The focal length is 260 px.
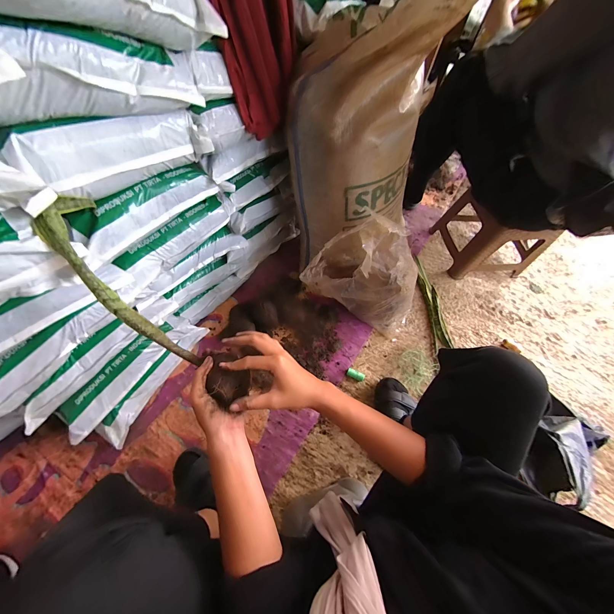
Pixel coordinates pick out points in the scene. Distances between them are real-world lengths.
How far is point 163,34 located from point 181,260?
0.39m

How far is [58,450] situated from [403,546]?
79.4 cm

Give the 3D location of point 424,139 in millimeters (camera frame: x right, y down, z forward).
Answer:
(407, -579, 896)

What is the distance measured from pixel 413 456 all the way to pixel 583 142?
32.48 inches

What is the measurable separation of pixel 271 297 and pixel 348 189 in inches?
14.16

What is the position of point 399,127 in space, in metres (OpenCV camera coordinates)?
(0.204, -0.398, 0.573)

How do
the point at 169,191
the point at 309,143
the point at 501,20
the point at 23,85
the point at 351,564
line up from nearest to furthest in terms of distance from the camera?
the point at 351,564 < the point at 23,85 < the point at 169,191 < the point at 309,143 < the point at 501,20

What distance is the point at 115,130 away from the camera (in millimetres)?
399

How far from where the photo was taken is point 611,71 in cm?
51.4

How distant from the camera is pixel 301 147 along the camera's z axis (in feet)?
1.94

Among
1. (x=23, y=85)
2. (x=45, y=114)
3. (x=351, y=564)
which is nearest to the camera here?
(x=351, y=564)

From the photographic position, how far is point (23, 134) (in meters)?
0.33

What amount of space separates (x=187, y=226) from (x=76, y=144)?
23.1 cm

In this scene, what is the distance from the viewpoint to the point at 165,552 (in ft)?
0.99

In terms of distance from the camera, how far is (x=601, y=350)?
86.0cm

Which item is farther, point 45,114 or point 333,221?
point 333,221

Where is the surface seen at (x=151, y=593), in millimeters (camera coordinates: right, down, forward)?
(-165, 303, 274)

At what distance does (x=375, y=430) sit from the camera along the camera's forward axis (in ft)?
1.16

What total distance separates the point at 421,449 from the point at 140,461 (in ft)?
2.16

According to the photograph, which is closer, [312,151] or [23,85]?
[23,85]

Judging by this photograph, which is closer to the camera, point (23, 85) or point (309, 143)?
point (23, 85)

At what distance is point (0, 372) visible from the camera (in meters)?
0.44

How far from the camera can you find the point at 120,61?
1.174ft
